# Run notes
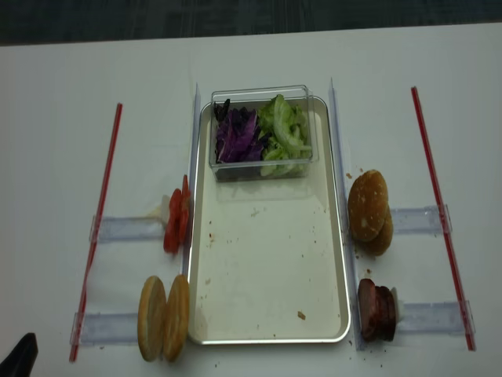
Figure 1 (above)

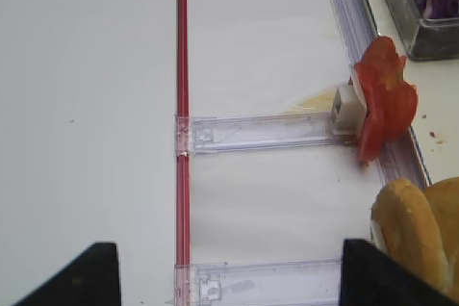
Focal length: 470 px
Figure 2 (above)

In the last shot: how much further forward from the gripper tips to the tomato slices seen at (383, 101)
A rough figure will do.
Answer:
25 cm.
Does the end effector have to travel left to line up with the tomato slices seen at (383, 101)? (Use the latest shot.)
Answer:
No.
